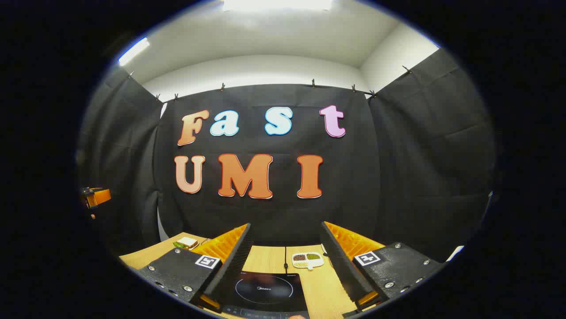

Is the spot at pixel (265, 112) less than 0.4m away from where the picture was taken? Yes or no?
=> No
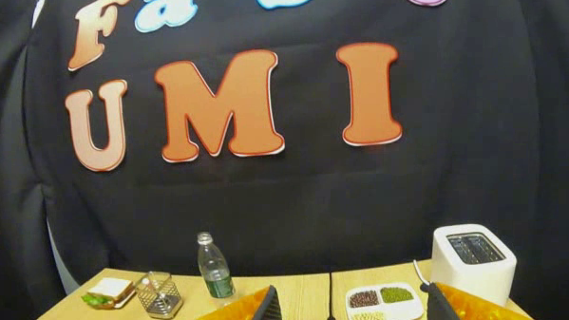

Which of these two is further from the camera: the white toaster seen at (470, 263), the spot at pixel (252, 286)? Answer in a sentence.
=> Of the white toaster seen at (470, 263) and the spot at pixel (252, 286), the one farther from the camera is the spot at pixel (252, 286).
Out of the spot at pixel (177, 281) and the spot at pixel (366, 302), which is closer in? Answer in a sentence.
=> For the spot at pixel (177, 281) versus the spot at pixel (366, 302), closer to the camera is the spot at pixel (366, 302).
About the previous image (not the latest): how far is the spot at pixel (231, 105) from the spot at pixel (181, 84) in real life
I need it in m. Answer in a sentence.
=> The spot at pixel (181, 84) and the spot at pixel (231, 105) sit about 1.371m from each other.
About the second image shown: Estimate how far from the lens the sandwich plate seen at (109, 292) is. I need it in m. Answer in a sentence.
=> The camera sees the sandwich plate seen at (109, 292) at a depth of 0.648m.
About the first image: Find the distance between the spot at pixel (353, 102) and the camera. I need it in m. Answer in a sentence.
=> Seen from the camera, the spot at pixel (353, 102) lies at a depth of 1.020m.
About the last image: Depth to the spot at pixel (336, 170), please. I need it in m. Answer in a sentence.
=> The z-distance from the camera to the spot at pixel (336, 170) is 0.786m.
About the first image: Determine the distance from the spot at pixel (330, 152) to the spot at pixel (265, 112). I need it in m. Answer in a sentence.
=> As the crow flies, the spot at pixel (330, 152) to the spot at pixel (265, 112) is 0.566m.
